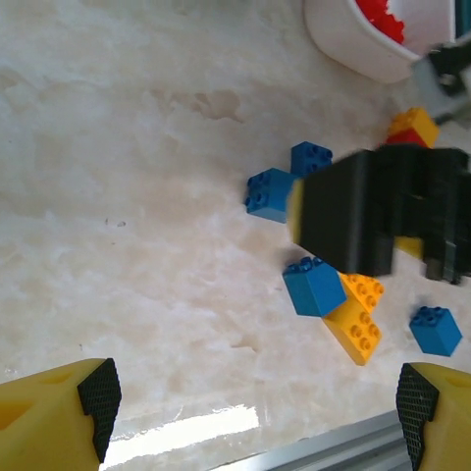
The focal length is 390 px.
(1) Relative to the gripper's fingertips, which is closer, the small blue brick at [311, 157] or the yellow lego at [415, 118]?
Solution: The small blue brick
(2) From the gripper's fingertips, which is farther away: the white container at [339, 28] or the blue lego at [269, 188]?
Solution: The white container
